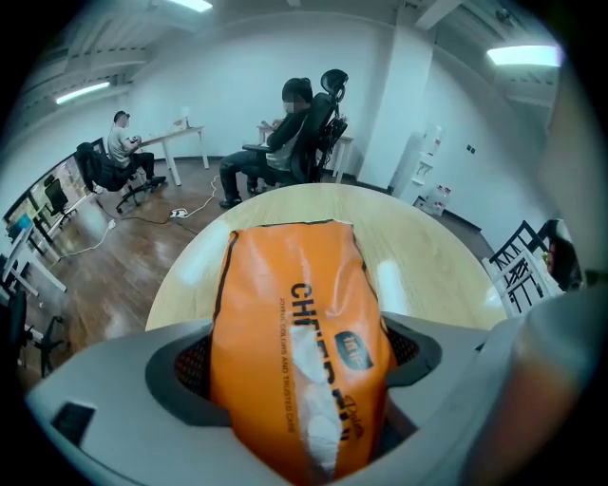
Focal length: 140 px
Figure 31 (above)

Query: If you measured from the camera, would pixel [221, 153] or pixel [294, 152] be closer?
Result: pixel [294, 152]
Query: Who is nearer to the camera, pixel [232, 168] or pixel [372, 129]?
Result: pixel [232, 168]
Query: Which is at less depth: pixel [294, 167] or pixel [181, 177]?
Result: pixel [294, 167]
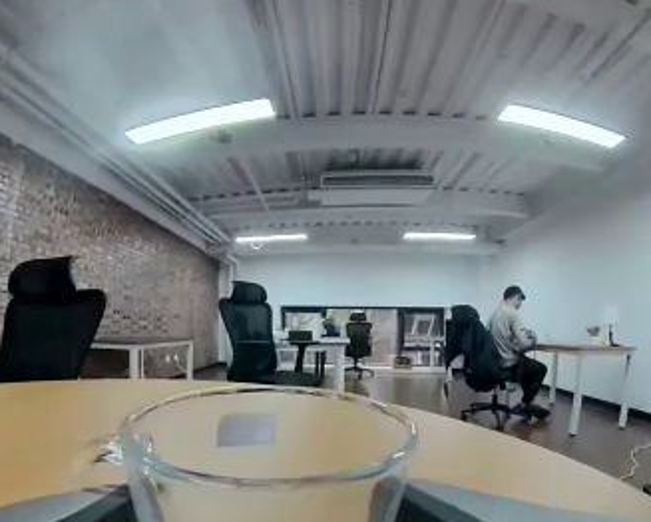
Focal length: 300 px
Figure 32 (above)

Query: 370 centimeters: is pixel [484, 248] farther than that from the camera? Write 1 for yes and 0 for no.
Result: 1
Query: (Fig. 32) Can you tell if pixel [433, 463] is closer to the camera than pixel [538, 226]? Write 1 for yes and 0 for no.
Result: 1
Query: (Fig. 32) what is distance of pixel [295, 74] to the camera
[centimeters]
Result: 241
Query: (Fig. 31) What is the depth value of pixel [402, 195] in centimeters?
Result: 193
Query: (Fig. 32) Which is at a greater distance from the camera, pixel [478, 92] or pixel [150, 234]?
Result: pixel [150, 234]
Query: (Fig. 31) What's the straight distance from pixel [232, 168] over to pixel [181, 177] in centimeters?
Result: 168
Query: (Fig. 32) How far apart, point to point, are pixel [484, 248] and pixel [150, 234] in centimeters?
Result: 558
